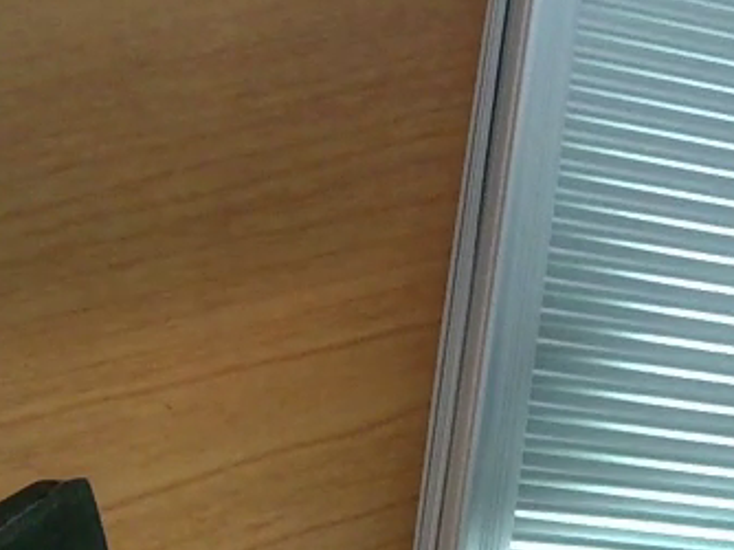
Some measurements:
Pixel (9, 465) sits 19 cm from the camera.
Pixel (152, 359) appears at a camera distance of 20 cm.
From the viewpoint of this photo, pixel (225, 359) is 20 cm away.
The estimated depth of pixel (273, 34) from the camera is 20 cm.
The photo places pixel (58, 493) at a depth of 9 cm.
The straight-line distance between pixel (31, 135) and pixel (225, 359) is 6 cm.
